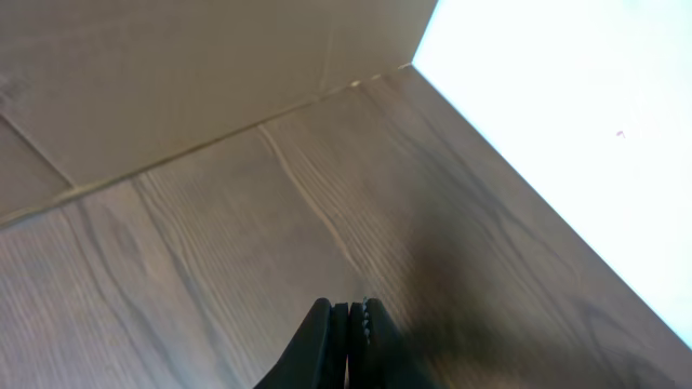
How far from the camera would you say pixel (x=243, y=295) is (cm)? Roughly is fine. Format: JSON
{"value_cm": 44}

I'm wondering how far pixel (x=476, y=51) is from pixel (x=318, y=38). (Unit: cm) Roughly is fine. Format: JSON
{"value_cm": 27}

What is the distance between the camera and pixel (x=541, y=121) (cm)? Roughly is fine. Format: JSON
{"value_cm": 55}

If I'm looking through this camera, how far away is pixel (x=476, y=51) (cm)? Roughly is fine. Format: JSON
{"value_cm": 58}

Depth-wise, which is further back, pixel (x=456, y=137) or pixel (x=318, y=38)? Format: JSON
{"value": "pixel (x=456, y=137)"}

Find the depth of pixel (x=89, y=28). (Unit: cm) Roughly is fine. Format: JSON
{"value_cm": 33}

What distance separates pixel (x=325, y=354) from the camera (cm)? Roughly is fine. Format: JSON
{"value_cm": 7}

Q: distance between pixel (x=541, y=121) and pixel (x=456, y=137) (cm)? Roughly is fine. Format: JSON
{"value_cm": 14}

